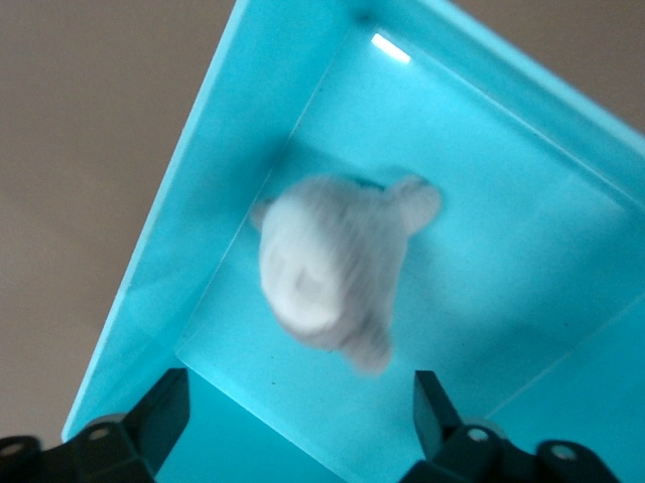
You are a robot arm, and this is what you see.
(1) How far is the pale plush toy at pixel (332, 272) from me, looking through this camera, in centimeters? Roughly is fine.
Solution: Around 17 cm.
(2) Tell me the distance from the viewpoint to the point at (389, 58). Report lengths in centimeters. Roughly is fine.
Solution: Around 21 cm.
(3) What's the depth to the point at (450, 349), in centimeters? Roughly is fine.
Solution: Around 26 cm.
